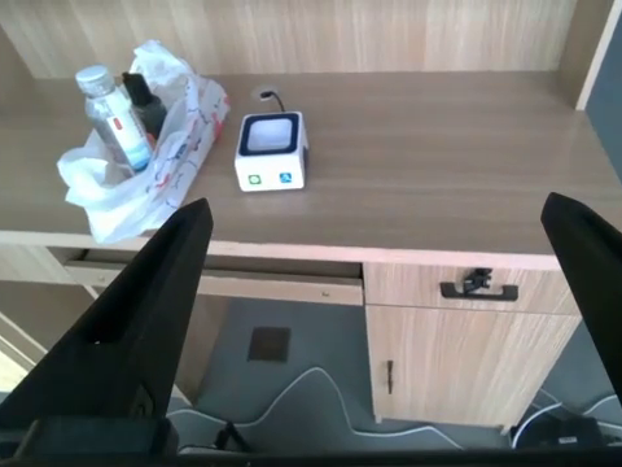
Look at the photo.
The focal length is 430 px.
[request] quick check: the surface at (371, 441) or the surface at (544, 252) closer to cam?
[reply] surface at (544, 252)
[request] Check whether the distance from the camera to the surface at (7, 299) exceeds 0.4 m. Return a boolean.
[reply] True
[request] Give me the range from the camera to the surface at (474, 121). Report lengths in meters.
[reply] 0.661
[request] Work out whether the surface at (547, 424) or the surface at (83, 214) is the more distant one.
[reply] surface at (547, 424)
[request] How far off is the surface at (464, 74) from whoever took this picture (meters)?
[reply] 0.744
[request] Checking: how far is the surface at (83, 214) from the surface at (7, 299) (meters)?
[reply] 0.494
